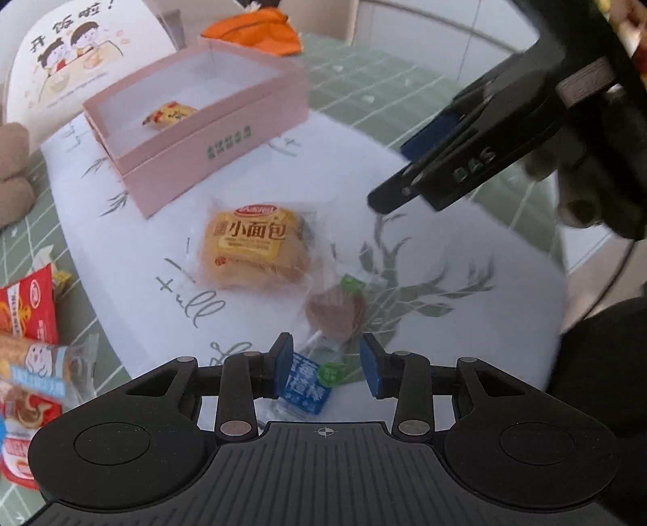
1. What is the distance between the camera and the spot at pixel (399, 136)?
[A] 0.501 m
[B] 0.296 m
B
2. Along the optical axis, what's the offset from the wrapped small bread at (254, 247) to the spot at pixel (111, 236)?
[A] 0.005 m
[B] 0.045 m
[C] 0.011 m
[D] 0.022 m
B
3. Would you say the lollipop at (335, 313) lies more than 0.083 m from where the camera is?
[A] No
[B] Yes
B
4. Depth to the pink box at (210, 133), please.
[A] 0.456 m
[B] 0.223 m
B
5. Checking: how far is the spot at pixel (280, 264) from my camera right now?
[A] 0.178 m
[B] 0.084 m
A
